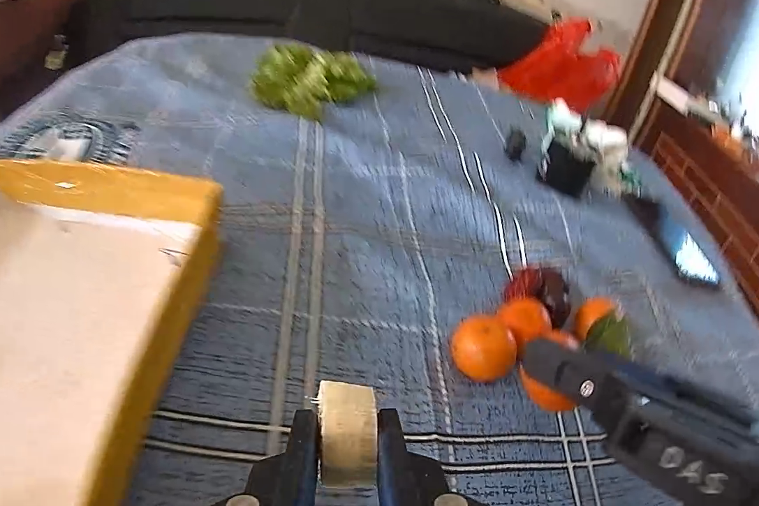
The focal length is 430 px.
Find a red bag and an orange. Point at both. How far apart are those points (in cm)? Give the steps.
Red bag: at (556, 71), depth ≈ 95.0 cm
Orange: at (482, 345), depth ≈ 21.3 cm
Difference in the image plane ≈ 84.7 cm
Depth difference = 95.0 - 21.3 = 73.7 cm
Total distance = sqrt(difference in the image plane^2 + depth difference^2) = sqrt(84.7^2 + 73.7^2) = 112.3 cm
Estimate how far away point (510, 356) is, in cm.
21.4
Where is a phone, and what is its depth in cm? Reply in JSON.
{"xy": [676, 241], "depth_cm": 37.2}
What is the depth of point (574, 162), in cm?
37.0
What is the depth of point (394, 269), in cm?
26.4
